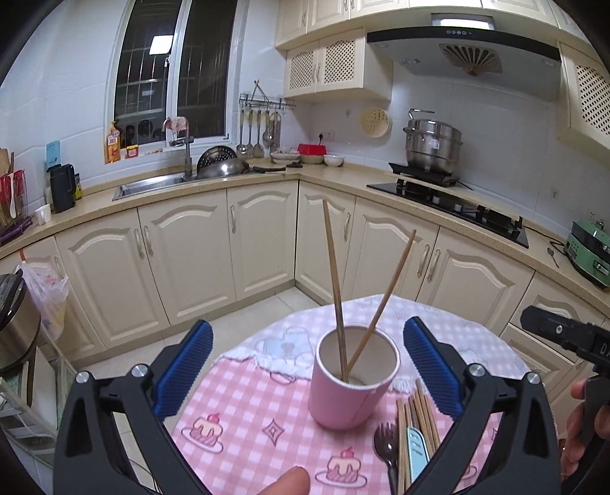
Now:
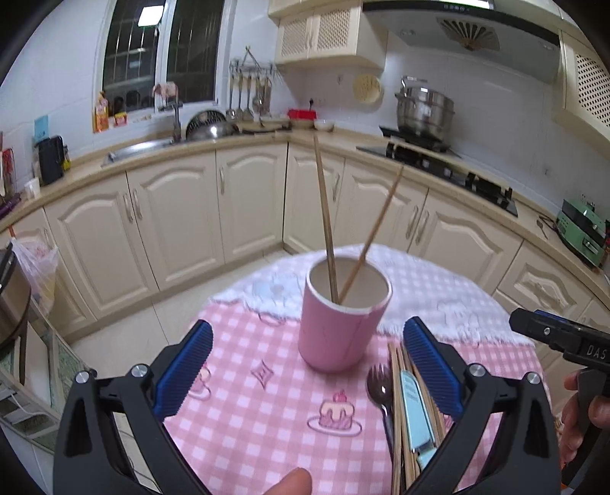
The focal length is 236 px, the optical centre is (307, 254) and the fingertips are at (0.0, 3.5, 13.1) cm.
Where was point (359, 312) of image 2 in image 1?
[367, 388]
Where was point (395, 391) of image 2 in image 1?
[401, 447]
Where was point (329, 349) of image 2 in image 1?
[338, 409]
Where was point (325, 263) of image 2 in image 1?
[335, 333]
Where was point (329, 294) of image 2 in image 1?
[338, 364]
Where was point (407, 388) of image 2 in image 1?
[412, 444]
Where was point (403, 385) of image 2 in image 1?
[409, 441]
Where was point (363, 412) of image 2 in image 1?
[369, 466]
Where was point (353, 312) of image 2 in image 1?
[361, 388]
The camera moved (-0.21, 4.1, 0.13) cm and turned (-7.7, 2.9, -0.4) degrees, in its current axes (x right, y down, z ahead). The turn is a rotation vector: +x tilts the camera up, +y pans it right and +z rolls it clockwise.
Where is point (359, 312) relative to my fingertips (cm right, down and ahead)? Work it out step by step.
Same point in image 1: (367, 388)
Lens distortion: too large to triangulate
Depth by eye ~ 18.0 cm
Right of the camera ~ 4.1 cm
Down from the camera ~ 4.6 cm
From the fingertips = (right, down, depth) - fingertips = (4.1, 4.6, 18.0) - (0.0, 3.5, 13.1) = (4.1, 1.1, 4.9) cm
Would the fingertips close on that exact spot? no
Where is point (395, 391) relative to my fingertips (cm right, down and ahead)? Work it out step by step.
Same point in image 1: (401, 447)
Lens distortion: too large to triangulate
Depth by eye ~ 21.3 cm
Right of the camera ~ 9.7 cm
Down from the camera ~ 15.0 cm
From the fingertips = (right, down, depth) - fingertips = (9.7, 15.0, 21.3) - (0.0, 3.5, 13.1) = (9.7, 11.5, 8.2) cm
Would the fingertips close on that exact spot? no
